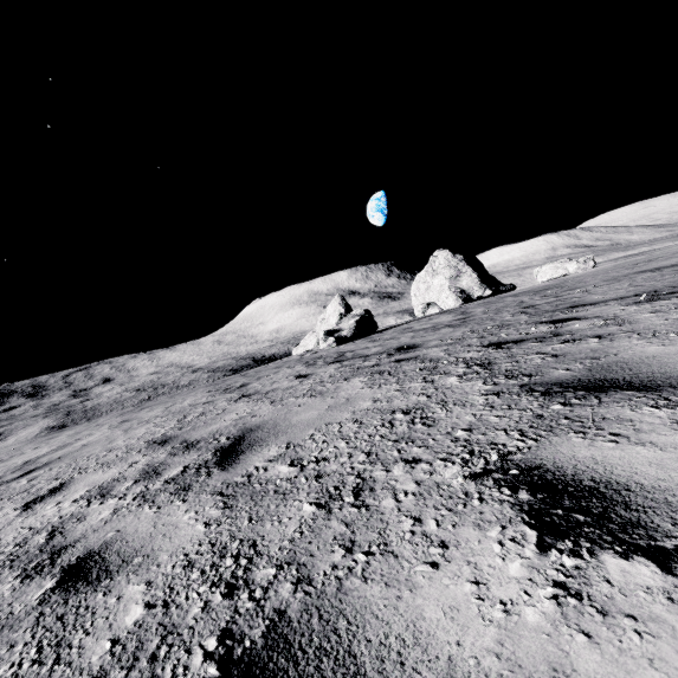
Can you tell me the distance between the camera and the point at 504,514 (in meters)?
1.30

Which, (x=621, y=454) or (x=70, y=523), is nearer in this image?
(x=621, y=454)

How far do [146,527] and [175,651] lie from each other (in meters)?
1.03

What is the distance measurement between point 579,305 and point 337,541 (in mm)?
5657

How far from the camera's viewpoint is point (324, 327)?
1463 inches

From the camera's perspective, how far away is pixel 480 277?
103ft

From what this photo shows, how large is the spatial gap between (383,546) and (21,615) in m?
1.45

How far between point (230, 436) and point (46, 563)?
67.6 inches

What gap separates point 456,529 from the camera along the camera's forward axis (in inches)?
50.7

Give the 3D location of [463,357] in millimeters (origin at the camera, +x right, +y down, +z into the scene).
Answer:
(1333, 211, 4117)

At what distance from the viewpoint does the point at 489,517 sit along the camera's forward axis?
1.30 meters

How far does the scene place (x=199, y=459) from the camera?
9.83 ft

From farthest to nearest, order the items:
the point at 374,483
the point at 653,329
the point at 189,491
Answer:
the point at 653,329
the point at 189,491
the point at 374,483

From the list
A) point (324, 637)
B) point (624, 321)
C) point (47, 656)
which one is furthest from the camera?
point (624, 321)

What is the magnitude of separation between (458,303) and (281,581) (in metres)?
31.0

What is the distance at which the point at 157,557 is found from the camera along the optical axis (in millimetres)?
1619

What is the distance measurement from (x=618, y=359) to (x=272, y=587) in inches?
99.8

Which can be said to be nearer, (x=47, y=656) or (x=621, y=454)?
(x=47, y=656)

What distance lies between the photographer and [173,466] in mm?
3020

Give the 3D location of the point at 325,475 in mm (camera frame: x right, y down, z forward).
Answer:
(-71, 726, 2011)

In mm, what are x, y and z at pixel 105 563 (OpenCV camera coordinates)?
(-1054, 1018, 1685)

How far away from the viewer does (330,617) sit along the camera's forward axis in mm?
1066

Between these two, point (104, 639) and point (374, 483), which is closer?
point (104, 639)
